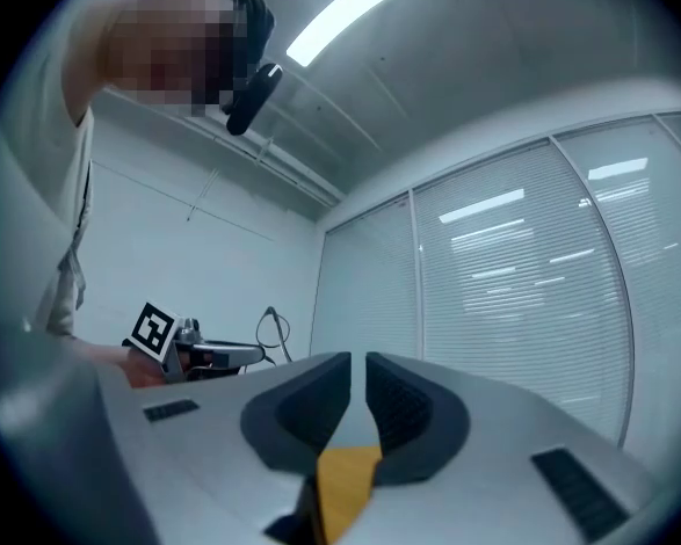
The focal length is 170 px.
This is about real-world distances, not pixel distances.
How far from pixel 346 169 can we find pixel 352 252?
1.213 metres

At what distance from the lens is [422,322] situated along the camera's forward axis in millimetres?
903

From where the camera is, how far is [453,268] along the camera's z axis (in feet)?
2.788

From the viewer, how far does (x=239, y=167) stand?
1637 millimetres

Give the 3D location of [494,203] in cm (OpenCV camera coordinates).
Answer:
(84.6, -37.9, 71.7)

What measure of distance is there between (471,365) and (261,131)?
2.836 m

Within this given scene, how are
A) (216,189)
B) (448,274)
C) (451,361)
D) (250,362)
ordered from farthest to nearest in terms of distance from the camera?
(216,189), (448,274), (451,361), (250,362)

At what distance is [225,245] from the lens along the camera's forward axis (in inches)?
57.41

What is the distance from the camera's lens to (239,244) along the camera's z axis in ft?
5.062

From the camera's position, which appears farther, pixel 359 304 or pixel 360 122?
pixel 360 122

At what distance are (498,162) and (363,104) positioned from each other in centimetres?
154.9

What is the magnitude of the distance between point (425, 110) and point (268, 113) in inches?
70.69

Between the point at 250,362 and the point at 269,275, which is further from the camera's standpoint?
the point at 269,275

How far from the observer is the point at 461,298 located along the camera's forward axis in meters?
0.781

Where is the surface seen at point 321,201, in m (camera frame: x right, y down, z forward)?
(-0.218, -0.805, 1.891)

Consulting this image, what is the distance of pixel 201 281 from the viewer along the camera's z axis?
4.189 ft

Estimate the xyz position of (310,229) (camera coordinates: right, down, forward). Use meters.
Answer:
(-0.371, -0.528, 2.088)

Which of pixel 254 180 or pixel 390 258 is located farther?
pixel 254 180

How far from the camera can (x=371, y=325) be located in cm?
116.2

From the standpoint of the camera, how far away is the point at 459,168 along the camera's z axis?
2.945ft

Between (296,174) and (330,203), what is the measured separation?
489 mm

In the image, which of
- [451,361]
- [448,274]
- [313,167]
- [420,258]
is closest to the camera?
[451,361]

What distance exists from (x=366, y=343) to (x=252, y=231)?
1.471 metres
